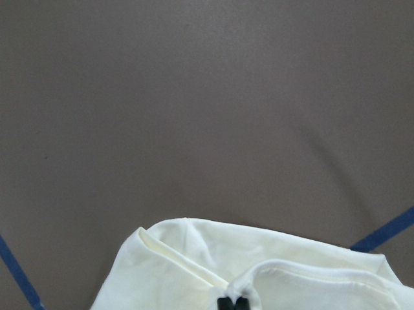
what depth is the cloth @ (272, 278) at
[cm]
about 18.5 cm
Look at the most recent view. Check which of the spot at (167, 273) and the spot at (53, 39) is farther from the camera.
the spot at (53, 39)
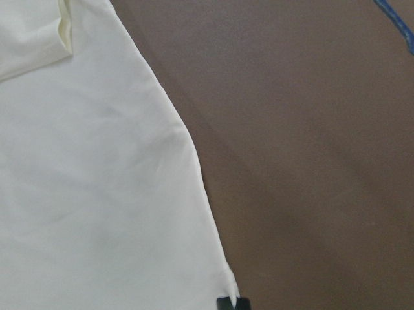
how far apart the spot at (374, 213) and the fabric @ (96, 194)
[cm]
about 18.9 cm
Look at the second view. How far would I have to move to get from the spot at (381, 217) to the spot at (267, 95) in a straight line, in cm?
about 10.8 cm
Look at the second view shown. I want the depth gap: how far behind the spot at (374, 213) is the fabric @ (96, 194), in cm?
about 3.3 cm
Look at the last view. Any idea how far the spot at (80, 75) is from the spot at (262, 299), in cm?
about 21.4 cm
